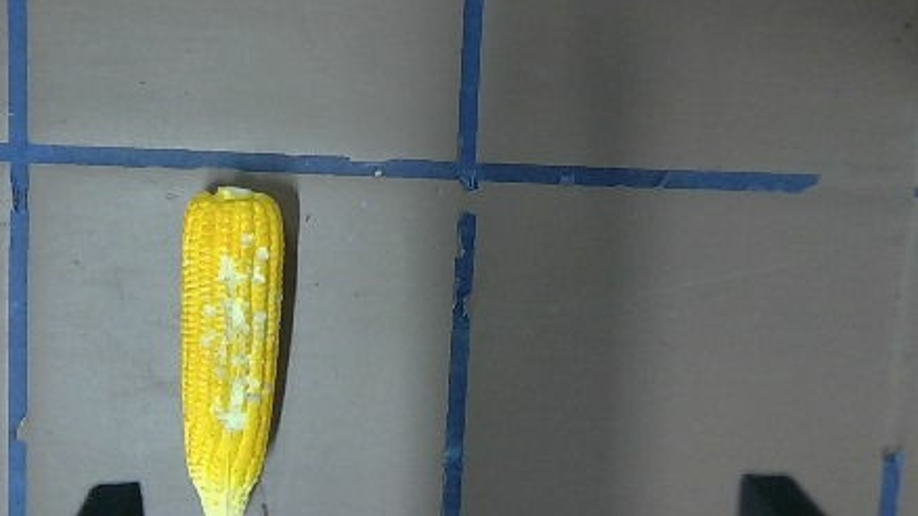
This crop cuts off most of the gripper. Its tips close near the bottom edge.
the corn left-right offset relative to the gripper = 8 centimeters to the left.
approach-axis distance from fingertips to the corn = 31 centimeters.
